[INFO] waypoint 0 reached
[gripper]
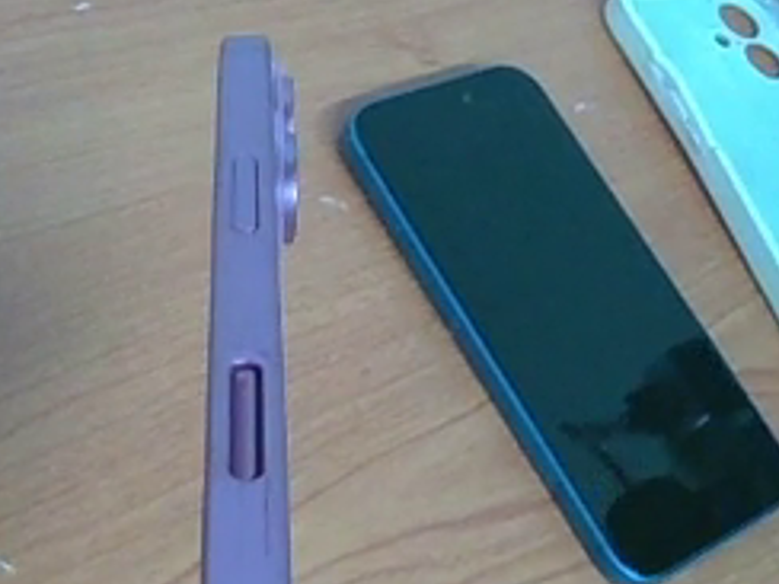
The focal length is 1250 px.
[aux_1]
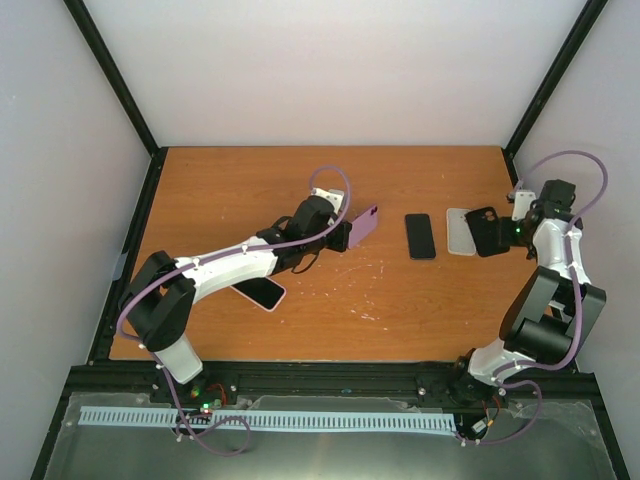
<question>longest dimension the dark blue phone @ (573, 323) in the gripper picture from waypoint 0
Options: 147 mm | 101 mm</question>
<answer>147 mm</answer>
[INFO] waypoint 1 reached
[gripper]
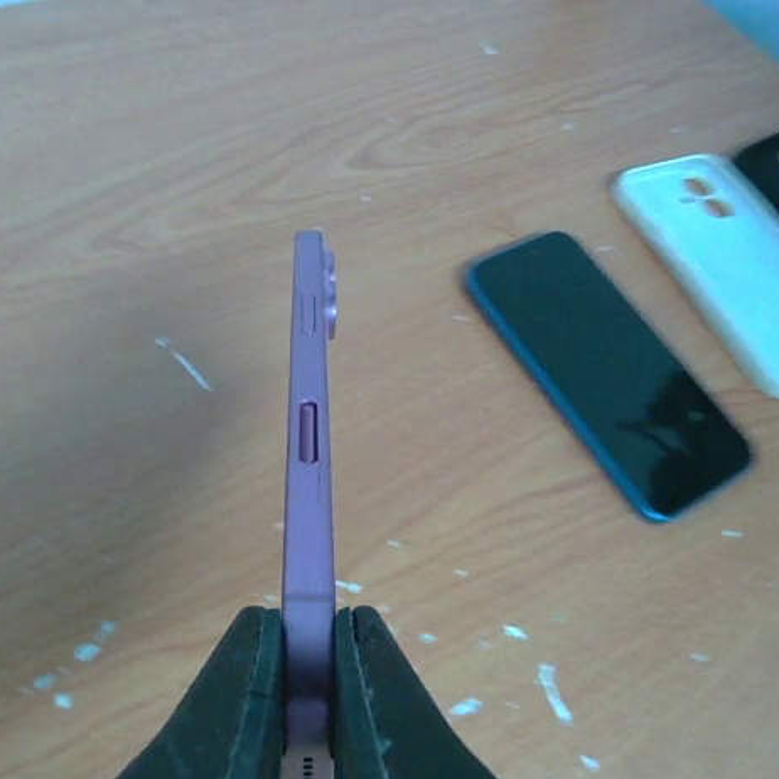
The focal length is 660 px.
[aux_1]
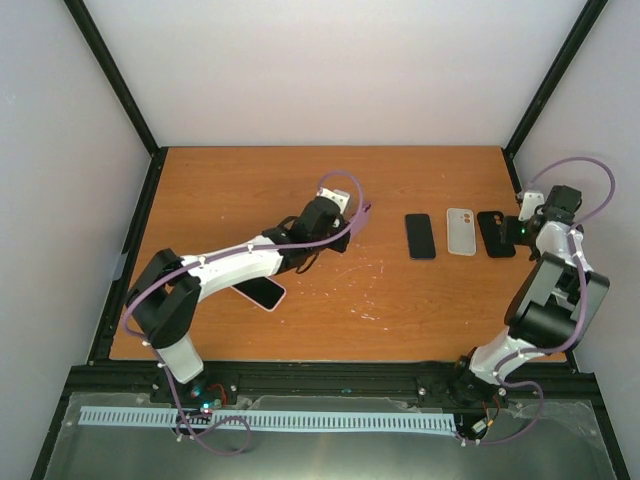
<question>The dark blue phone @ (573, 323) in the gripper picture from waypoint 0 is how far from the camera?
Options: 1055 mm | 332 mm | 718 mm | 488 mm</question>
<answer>332 mm</answer>
